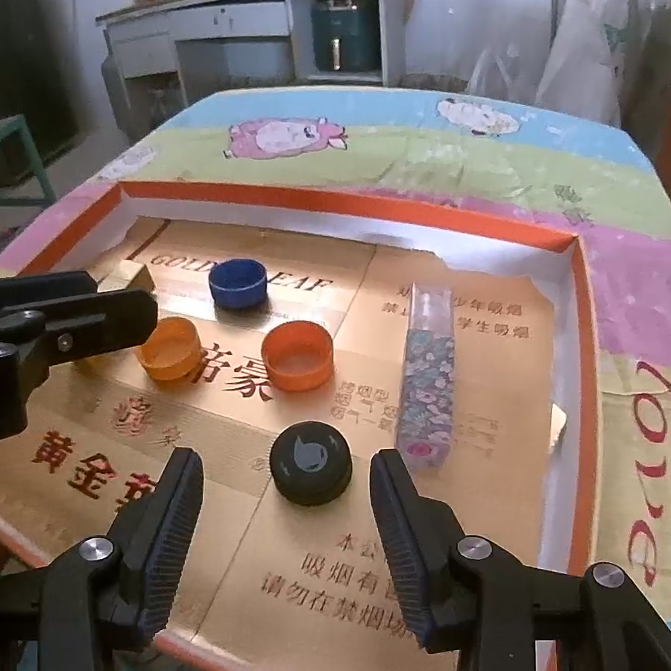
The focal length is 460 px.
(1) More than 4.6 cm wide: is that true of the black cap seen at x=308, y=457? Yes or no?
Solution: No.
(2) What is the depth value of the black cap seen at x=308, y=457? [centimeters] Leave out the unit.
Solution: 15.9
